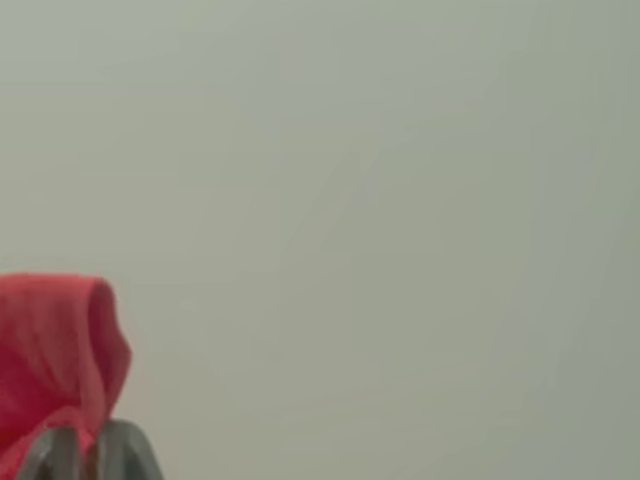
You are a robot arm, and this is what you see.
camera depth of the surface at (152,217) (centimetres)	50
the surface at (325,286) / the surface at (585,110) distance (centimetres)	18
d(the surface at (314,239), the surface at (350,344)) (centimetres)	7
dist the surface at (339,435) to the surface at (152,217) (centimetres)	18
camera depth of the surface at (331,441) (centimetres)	49
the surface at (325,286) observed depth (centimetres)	51
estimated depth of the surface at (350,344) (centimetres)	50
